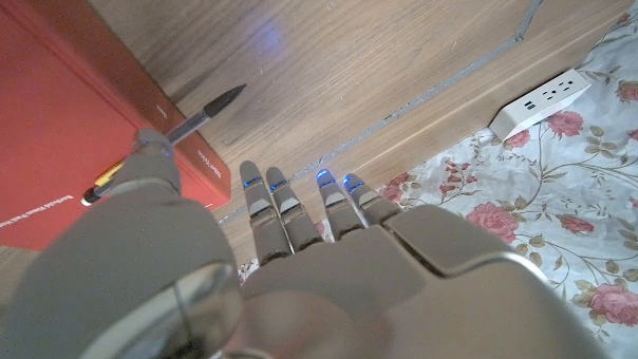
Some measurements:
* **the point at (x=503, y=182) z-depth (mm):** 505
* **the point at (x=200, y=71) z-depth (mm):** 175
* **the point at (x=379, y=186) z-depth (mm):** 578
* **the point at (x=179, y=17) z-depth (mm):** 144
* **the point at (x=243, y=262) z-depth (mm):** 613
